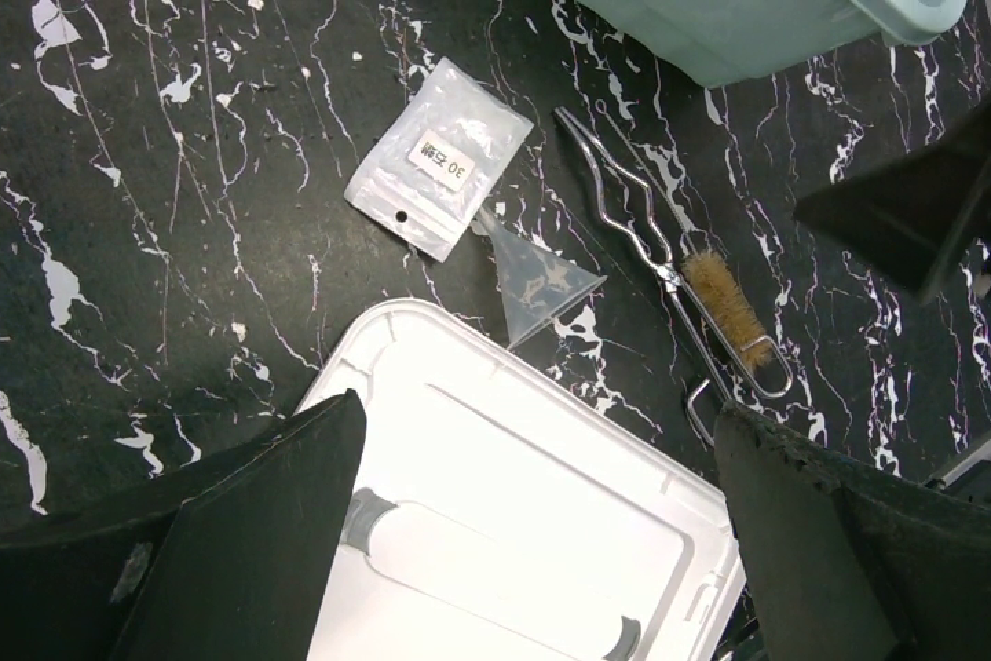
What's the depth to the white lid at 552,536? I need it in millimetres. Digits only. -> 339
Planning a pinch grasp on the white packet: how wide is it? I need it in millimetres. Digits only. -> 58
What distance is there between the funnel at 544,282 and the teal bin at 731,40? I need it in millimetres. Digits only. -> 166
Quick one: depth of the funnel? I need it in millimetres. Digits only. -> 334
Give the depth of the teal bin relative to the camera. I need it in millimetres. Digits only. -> 320
